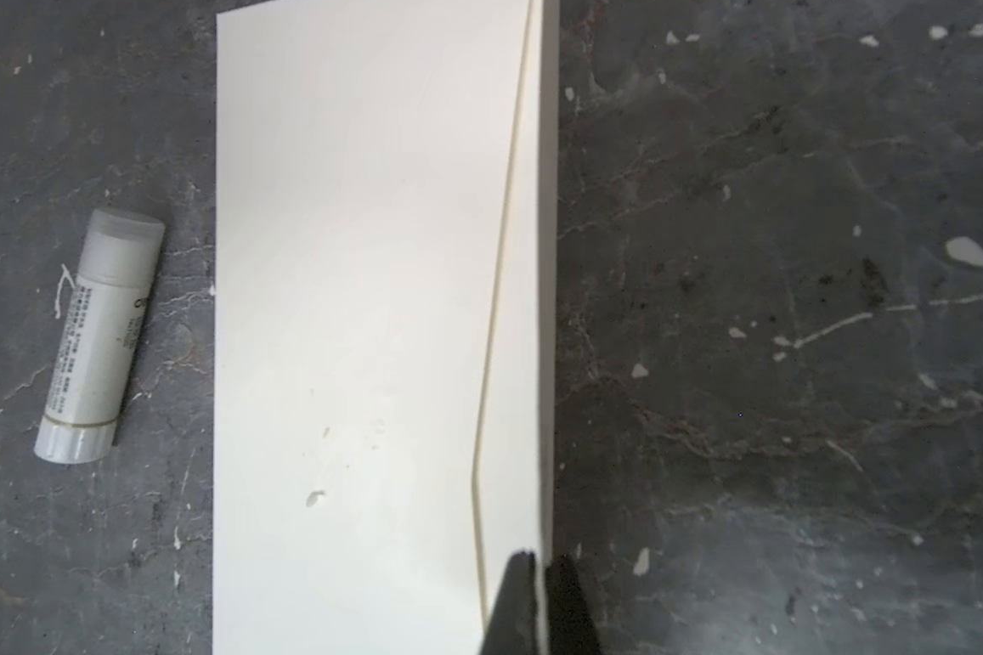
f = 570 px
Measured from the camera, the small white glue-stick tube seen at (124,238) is 23 cm away.
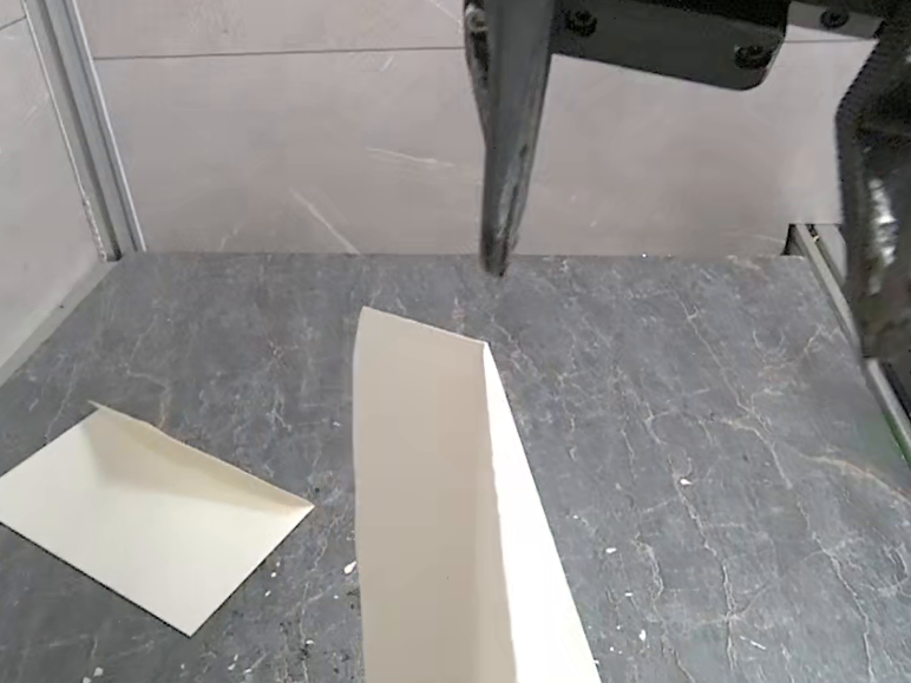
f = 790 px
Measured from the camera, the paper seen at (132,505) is 54 cm away.
